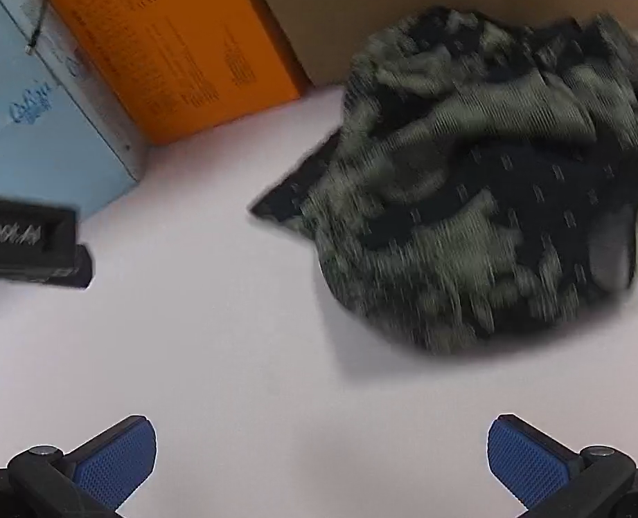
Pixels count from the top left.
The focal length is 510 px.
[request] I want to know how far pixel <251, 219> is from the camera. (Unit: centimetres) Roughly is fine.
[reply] 34cm
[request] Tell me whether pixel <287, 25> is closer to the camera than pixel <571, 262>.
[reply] Nope
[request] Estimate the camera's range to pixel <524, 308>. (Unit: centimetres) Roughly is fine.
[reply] 20cm
